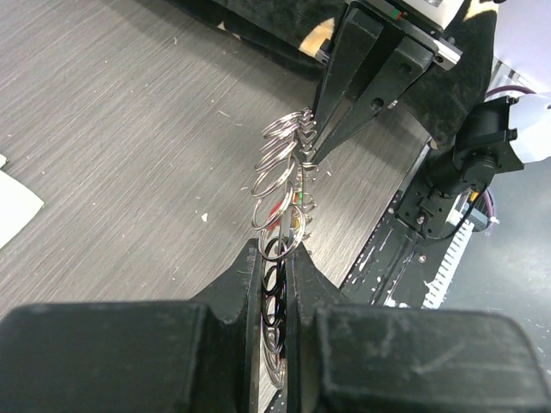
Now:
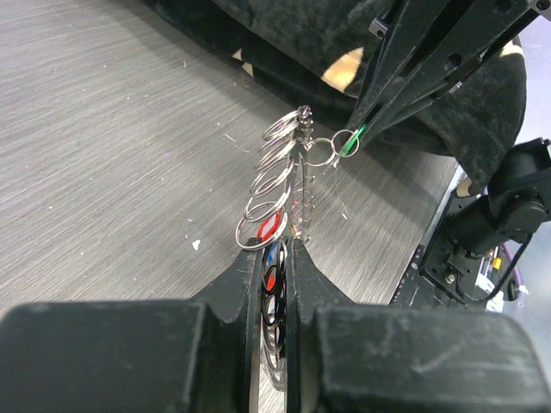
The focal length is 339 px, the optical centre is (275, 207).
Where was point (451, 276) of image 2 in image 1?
[421, 218]
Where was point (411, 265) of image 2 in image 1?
[388, 210]
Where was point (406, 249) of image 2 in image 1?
[385, 195]
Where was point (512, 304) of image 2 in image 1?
[480, 234]
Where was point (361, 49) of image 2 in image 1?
[332, 19]
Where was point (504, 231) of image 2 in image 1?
[465, 180]
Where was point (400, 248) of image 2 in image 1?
[379, 195]
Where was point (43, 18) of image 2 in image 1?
[43, 20]
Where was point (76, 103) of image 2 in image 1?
[91, 106]
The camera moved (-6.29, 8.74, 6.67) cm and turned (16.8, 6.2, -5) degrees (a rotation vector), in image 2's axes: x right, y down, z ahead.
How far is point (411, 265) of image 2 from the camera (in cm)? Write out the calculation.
Match in image 1: (388, 210)
Lens distortion: small
With the camera's turn undone = (388, 210) rotated by (-16.8, -6.2, 5) degrees = (348, 320)
Shift in x = 348 - 411 = -63 px
Pixels from centre = 348 - 275 = 73 px
Depth = (focal length * move right - pixels from centre * move ahead) / shift = (339 * (-6.29) - 73 * 6.67) / (-63) = (-2132.31 - 486.91) / (-63) = -2619.22 / (-63) = 41.6 cm
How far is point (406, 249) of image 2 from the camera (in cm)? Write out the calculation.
Match in image 1: (385, 195)
Lens distortion: small
With the camera's turn undone = (385, 195) rotated by (-16.8, -6.2, 5) degrees = (345, 304)
Shift in x = 345 - 406 = -61 px
Pixels from centre = 345 - 275 = 70 px
Depth = (focal length * move right - pixels from centre * move ahead) / shift = (339 * (-6.29) - 70 * 6.67) / (-61) = (-2132.31 - 466.9) / (-61) = -2599.21 / (-61) = 42.6 cm
